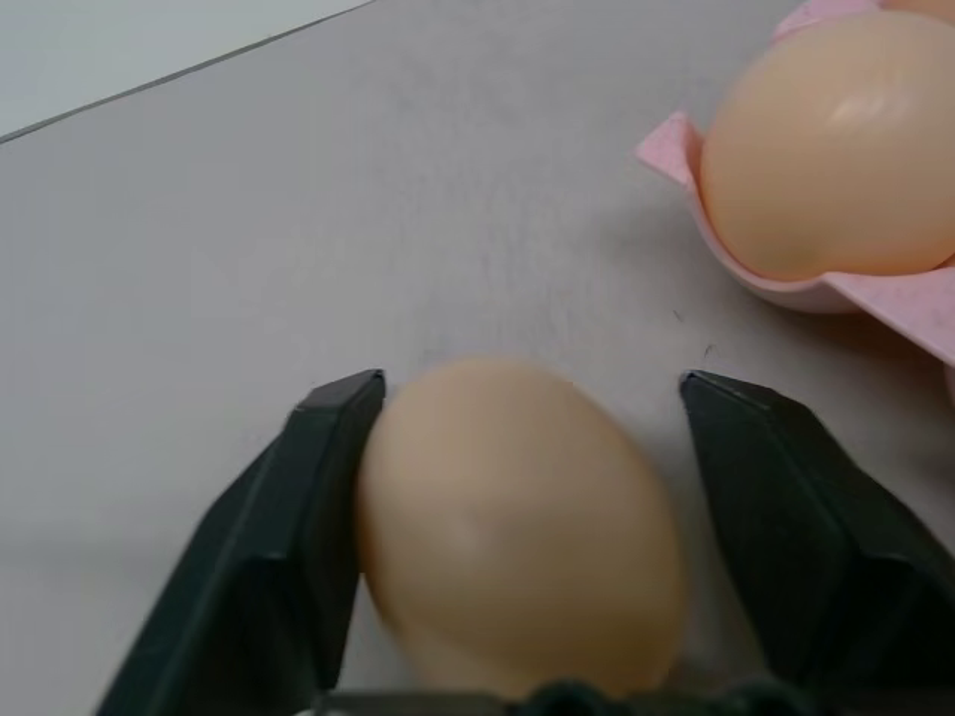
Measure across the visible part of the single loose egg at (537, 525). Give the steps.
True span ~ 4.1 cm
Endpoints: (357, 531), (675, 522)
Span in the image = sqrt((675 - 357)**2 + (531 - 522)**2) = 318 px
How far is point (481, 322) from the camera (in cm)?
10.9
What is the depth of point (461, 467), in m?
0.07
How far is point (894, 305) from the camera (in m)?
0.07
